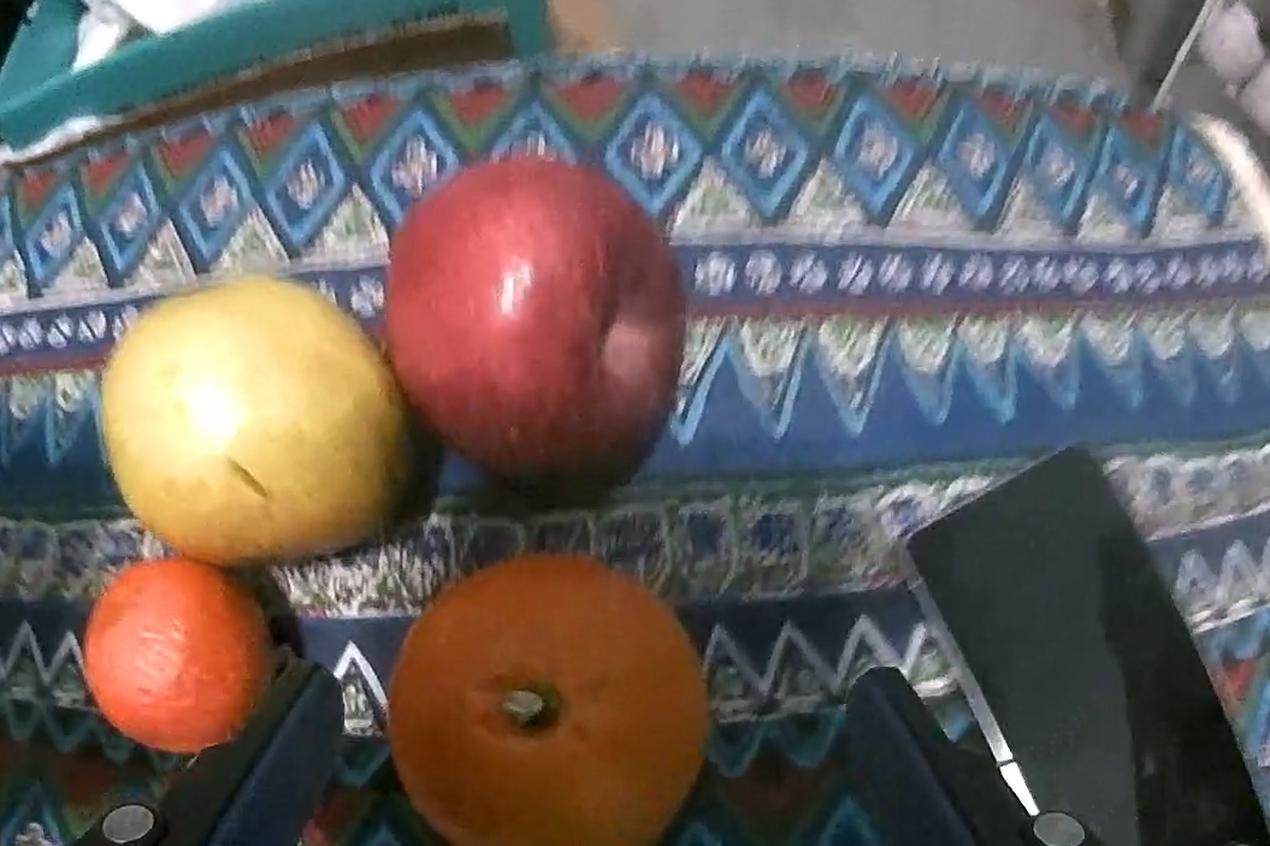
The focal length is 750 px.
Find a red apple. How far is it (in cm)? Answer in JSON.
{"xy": [532, 287], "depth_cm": 13.5}
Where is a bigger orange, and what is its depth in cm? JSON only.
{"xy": [545, 693], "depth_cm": 12.0}
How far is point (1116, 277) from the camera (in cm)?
19.8
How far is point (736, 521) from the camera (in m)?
0.18
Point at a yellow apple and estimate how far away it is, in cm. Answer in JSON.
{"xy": [250, 412], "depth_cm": 13.5}
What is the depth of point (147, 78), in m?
0.32
